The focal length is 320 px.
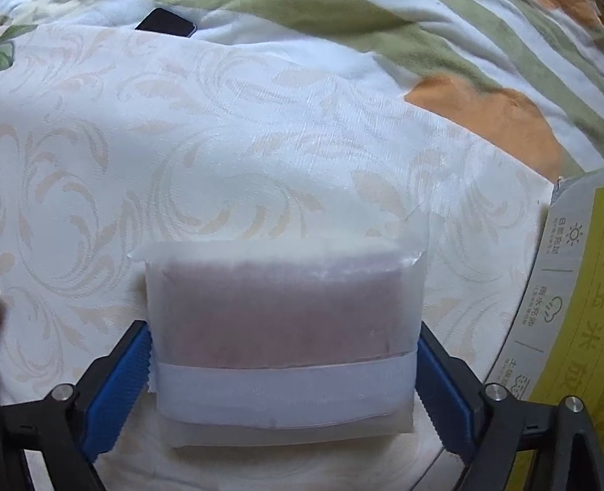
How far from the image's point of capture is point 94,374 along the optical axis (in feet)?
0.218

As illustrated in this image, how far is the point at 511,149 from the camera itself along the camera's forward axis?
0.287 meters

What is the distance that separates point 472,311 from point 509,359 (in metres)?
0.027

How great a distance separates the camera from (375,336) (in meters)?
0.084

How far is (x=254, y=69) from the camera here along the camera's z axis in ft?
0.325

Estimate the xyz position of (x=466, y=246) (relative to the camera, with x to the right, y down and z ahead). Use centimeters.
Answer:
(6.4, 0.1, 11.2)

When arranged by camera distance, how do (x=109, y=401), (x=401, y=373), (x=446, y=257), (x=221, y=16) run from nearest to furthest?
(x=109, y=401), (x=401, y=373), (x=446, y=257), (x=221, y=16)

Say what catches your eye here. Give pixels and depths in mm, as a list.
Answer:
- white translucent packet [284,300]: 82 mm

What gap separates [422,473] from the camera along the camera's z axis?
0.371ft

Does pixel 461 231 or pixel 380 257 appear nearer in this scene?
pixel 380 257

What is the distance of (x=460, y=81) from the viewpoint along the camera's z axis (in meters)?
0.297

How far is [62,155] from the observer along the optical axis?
90mm

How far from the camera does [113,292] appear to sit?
9.6 cm

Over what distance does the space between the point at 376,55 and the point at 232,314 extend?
1.060 feet

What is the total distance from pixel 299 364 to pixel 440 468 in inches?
3.66

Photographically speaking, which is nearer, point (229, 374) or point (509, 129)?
point (229, 374)

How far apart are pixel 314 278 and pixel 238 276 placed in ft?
0.065

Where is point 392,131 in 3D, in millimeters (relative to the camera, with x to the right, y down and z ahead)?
(33, -41, 106)
